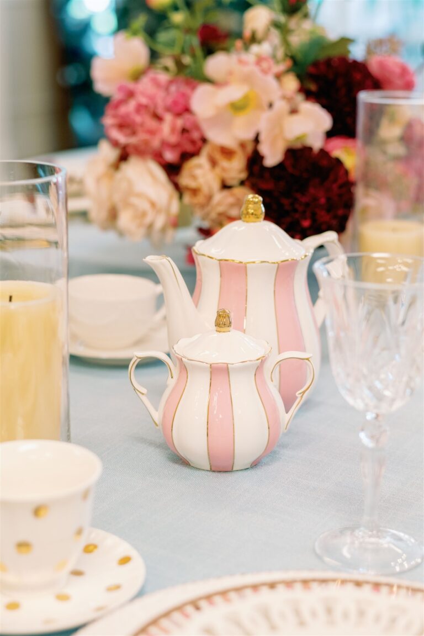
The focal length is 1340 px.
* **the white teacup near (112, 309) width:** 0.1 m.
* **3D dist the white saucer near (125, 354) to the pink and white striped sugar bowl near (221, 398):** 0.3 m.
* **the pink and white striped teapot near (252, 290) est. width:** 0.2 m.
